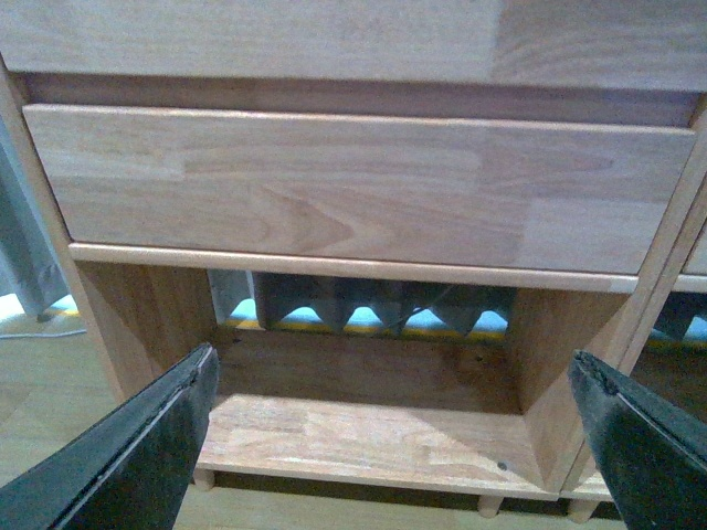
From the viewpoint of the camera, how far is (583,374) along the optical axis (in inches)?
3.81

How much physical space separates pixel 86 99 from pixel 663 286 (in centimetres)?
53.8

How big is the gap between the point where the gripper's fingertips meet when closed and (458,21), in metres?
0.288

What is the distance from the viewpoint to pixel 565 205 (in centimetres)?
37.3

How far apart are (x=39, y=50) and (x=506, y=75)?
1.168 ft

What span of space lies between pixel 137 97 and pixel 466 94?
0.263m

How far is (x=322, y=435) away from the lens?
2.290ft

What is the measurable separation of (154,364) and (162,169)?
0.356 metres

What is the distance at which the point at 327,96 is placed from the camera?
1.121 feet

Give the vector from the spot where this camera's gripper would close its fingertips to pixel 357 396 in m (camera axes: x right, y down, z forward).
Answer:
(-0.001, 0.198, 0.668)

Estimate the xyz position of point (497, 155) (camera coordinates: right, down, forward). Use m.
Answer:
(0.116, -0.093, 0.353)

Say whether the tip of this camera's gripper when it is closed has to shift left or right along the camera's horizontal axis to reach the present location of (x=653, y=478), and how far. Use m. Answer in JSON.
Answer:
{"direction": "right", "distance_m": 0.044}

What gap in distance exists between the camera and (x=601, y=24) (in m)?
0.299

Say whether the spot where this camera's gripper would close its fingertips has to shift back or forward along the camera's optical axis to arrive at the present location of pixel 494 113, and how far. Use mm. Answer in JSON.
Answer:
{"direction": "forward", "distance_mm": 235}

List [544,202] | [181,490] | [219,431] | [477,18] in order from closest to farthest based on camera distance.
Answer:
[181,490] → [477,18] → [544,202] → [219,431]

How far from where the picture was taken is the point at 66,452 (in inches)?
2.63

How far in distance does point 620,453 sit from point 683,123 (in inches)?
13.70

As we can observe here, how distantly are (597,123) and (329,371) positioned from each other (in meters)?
0.621

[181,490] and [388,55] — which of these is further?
[388,55]

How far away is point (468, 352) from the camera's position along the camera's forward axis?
0.869 meters

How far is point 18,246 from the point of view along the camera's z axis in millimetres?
881

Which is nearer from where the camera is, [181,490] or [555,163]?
[181,490]

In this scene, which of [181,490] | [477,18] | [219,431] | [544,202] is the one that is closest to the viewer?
[181,490]

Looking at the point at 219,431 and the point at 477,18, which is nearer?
the point at 477,18

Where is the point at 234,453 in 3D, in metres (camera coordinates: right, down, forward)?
(-0.182, 0.279, 0.674)

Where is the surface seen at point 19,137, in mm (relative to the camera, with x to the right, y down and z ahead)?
(-290, -117, 380)

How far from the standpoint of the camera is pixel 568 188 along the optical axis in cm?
36.4
